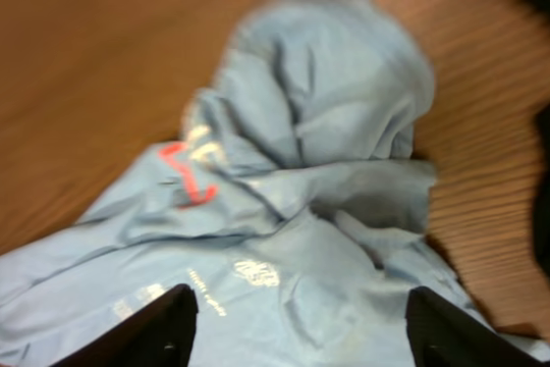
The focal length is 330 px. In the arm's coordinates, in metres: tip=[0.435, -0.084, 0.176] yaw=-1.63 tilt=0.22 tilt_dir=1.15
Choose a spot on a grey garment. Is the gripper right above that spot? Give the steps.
Grey garment: at (297, 251)
Spot straight below the gripper: (349, 144)
Offset right in the image ~ -0.042 m
Offset up in the image ~ -0.102 m
Image right, in the arm's axes = (cos(yaw), sin(yaw)) = (cos(-1.63), sin(-1.63)) = (-0.059, -0.998)
Image up, in the arm's axes = (-sin(yaw), cos(yaw)) = (0.998, -0.059)
Move = offset right * image right + offset up * image up = -0.042 * (-0.059, -0.998) + (-0.102) * (0.998, -0.059) = (-0.099, 0.048) m
Goal = tip + move = (0.435, -0.084) + (-0.099, 0.048) = (0.336, -0.036) m
Distance to move = sqrt((-0.099)**2 + 0.048**2) = 0.110 m
Lined up (within 0.02 m)? 0.110 >= 0.02, so no
